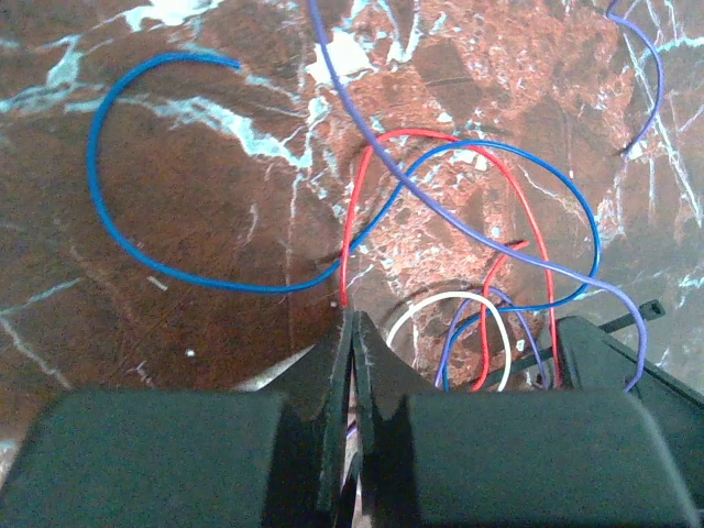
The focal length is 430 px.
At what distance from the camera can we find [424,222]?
0.164 metres

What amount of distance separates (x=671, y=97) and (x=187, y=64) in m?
0.246

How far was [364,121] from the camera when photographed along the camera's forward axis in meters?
0.145

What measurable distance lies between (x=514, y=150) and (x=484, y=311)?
6.9 cm

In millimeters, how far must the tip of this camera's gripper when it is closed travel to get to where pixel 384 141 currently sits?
63

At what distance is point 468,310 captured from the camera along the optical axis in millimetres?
182

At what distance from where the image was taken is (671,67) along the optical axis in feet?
0.735

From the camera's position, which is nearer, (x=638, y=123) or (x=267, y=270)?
(x=267, y=270)

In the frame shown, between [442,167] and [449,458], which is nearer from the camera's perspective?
[449,458]

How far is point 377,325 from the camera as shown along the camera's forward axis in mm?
161

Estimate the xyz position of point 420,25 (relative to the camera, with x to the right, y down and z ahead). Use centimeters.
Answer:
(2.4, -8.4, 14.9)

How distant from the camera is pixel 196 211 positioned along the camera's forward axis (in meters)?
0.124

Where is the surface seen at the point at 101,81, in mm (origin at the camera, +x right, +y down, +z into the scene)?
(-64, -47, 108)

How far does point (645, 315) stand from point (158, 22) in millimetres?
217

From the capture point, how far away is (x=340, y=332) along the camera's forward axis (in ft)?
0.396

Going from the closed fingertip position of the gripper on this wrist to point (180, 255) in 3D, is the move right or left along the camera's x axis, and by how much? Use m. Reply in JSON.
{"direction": "left", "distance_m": 0.044}

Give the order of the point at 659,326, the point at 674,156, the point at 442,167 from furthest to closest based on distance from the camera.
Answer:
the point at 659,326 → the point at 674,156 → the point at 442,167

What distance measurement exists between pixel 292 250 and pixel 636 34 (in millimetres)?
201

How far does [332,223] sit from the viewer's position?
14.6cm

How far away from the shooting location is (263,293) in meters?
0.138

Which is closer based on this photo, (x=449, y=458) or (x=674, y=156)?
(x=449, y=458)

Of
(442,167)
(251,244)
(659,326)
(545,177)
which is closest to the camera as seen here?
(251,244)

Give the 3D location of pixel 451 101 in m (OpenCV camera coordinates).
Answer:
(0.037, -0.061, 0.161)

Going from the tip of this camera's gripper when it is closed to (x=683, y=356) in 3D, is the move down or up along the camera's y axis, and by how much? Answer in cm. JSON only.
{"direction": "down", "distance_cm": 4.3}

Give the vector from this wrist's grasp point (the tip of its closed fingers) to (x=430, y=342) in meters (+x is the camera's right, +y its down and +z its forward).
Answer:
(0.038, 0.014, 0.025)

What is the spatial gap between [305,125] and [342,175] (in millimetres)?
20

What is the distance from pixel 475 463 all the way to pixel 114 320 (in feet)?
0.379
